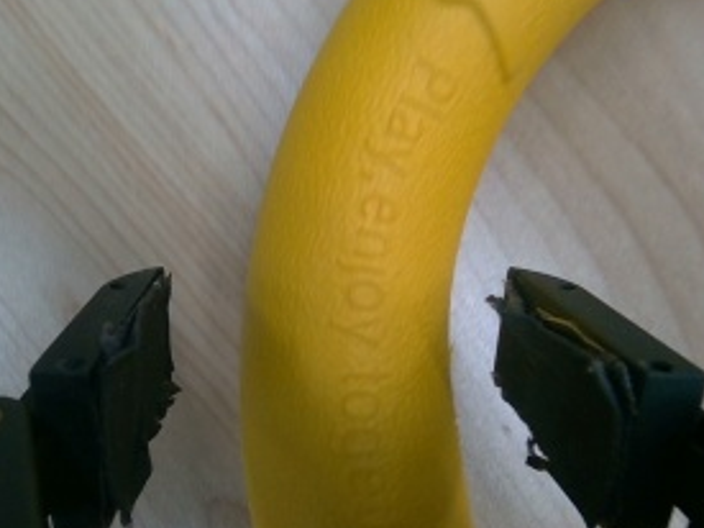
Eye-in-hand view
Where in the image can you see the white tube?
No white tube visible.

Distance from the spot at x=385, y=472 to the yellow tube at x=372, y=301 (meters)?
0.029

